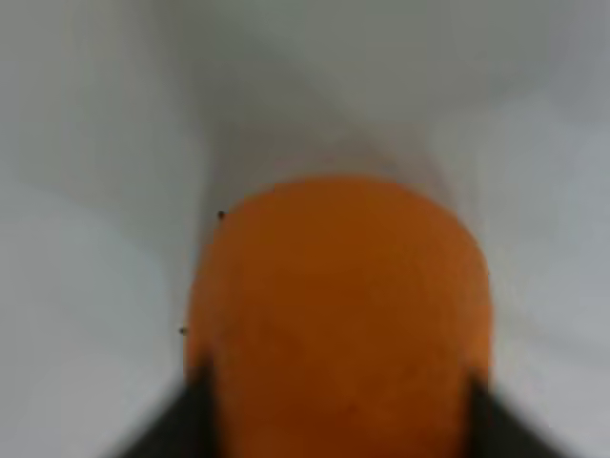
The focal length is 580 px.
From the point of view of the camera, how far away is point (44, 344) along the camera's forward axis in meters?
0.13

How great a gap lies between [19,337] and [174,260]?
0.04m

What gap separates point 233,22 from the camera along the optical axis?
10.2 centimetres

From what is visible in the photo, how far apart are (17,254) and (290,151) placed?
0.06m

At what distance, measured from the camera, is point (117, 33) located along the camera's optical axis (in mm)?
105

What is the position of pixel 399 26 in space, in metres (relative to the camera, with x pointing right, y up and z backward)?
(0.016, 0.035, -0.100)

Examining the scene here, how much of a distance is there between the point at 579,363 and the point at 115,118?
0.337 ft

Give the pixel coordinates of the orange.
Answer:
(338, 316)

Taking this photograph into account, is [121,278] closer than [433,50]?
No

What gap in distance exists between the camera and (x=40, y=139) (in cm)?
11.3

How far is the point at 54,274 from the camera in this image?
0.12m

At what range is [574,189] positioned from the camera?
106 mm

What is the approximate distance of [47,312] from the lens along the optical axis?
125 millimetres

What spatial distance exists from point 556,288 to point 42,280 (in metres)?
0.10

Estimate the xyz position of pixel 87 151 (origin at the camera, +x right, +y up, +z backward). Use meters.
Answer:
(-0.042, 0.015, -0.112)

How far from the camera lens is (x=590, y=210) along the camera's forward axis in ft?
0.35
